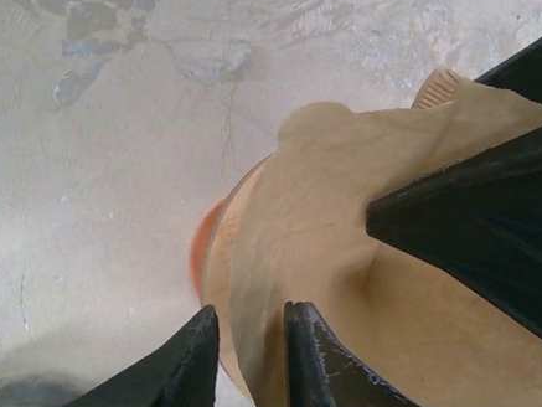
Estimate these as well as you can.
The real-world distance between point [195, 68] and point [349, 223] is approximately 8 inches.
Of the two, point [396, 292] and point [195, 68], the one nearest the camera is point [396, 292].
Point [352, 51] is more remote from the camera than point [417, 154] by 9 inches.
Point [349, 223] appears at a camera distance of 6 inches.
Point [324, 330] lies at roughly 5 inches from the camera.
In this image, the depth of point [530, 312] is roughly 5 inches.
